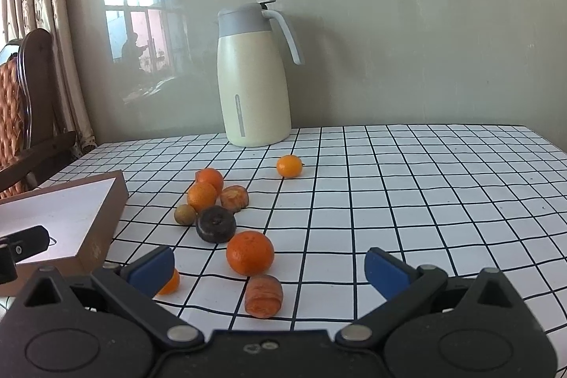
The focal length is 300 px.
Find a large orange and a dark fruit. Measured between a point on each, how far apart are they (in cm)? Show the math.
Large orange: at (250, 249), depth ≈ 24.4 cm
Dark fruit: at (214, 222), depth ≈ 30.1 cm
Difference across the image ≈ 4.3 cm
Depth difference = 30.1 − 24.4 = 5.7 cm
Straight-line distance = √(difference across the image² + depth difference²) = √(4.3² + 5.7²) = 7.1 cm
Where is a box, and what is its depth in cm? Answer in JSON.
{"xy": [81, 211], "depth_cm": 39.6}
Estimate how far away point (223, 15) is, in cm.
47.3
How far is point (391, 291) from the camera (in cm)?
10.1
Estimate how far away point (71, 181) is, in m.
0.396
